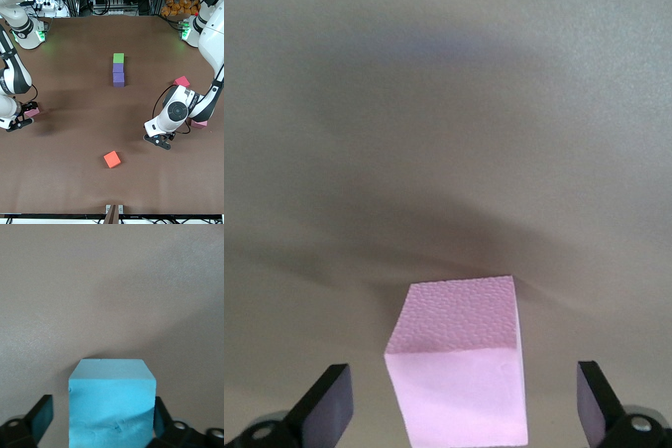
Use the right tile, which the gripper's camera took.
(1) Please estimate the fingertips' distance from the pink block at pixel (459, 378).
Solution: Something like 0.7 centimetres.
